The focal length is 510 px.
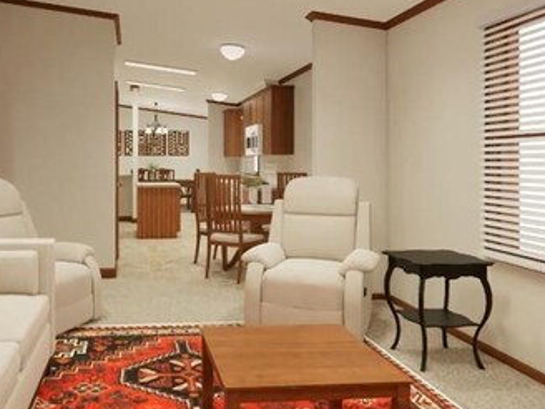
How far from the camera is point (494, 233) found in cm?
357

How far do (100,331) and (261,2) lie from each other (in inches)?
115

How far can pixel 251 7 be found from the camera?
4403 millimetres

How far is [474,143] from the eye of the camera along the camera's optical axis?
3743mm

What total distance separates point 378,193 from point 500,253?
58.4 inches

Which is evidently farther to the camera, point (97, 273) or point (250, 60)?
point (250, 60)

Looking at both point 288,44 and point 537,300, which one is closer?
point 537,300

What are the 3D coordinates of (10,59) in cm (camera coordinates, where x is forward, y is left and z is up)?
(440, 246, 137)

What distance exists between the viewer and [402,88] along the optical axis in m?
4.56

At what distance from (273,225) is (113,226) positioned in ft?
5.99

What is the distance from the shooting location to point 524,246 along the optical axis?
3.34m

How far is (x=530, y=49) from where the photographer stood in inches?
127

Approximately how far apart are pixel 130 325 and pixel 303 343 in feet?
5.90

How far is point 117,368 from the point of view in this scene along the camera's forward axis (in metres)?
2.88

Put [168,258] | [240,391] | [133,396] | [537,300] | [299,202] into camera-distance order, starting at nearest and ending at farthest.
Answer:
[240,391]
[133,396]
[537,300]
[299,202]
[168,258]

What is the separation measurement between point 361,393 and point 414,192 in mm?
2733

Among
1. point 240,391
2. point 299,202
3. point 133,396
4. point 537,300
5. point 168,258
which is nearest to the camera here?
point 240,391

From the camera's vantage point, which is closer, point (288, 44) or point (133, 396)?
point (133, 396)

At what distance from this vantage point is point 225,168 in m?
11.4

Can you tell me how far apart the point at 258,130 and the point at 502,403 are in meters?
5.47

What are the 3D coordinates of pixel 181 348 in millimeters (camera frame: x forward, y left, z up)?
(3258, 584, -909)

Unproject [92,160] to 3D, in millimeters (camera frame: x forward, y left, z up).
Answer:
(4785, 1769, 428)

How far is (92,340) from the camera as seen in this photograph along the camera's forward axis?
330 centimetres
